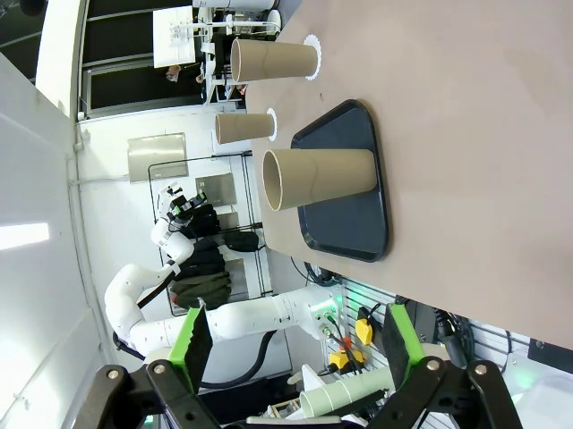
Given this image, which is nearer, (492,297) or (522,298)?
(522,298)

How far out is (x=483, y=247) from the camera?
0.309m

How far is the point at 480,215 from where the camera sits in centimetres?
30.7

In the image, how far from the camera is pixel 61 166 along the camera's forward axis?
306.7 cm

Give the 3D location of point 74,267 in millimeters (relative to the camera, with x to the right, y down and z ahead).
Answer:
(-2472, 491, 3191)

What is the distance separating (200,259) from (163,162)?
1.356 metres

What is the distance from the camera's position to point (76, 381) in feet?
8.217

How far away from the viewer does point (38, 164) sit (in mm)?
2451

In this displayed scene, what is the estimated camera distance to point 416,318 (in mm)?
632

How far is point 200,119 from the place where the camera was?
409.6 cm

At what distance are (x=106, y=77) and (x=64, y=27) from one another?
1.003 m

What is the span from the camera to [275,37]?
9.162 feet

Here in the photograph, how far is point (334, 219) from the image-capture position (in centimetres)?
63.2

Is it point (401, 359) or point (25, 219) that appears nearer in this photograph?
point (401, 359)

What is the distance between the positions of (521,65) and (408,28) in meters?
0.173

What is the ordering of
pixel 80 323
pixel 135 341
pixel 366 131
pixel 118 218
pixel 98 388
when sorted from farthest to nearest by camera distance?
pixel 118 218
pixel 80 323
pixel 135 341
pixel 366 131
pixel 98 388

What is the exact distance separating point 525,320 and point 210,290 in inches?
152.32

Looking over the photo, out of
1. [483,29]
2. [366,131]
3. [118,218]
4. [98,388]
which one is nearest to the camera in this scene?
[98,388]

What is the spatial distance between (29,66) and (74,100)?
0.862 metres

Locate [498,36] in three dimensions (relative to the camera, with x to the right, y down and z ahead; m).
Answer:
(0.204, -0.184, 0.230)

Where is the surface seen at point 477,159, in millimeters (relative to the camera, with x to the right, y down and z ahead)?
(200, -70, 299)

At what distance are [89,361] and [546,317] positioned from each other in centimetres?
400.7
